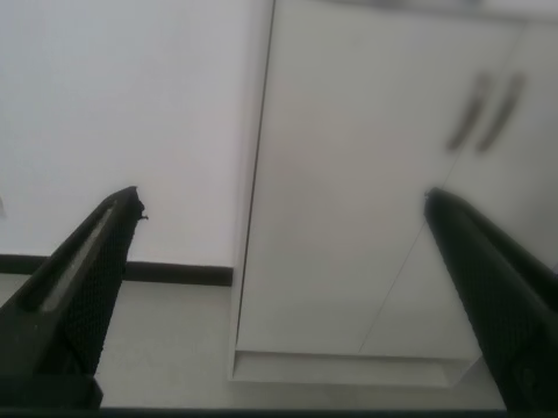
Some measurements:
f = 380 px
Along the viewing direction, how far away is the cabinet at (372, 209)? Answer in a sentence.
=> I'd estimate 452 millimetres.
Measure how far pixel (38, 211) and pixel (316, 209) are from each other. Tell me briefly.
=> Close to 574 millimetres.
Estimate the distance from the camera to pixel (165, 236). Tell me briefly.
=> Estimated at 765 millimetres.
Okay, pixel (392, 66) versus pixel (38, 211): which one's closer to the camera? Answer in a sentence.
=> Pixel (392, 66) is in front.
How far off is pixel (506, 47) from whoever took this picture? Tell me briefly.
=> Roughly 350 millimetres from the viewpoint.
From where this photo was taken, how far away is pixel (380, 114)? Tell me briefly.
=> About 376 millimetres from the camera.
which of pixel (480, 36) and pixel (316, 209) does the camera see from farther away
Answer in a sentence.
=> My answer is pixel (316, 209).
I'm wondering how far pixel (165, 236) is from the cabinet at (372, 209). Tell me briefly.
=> ~468 millimetres
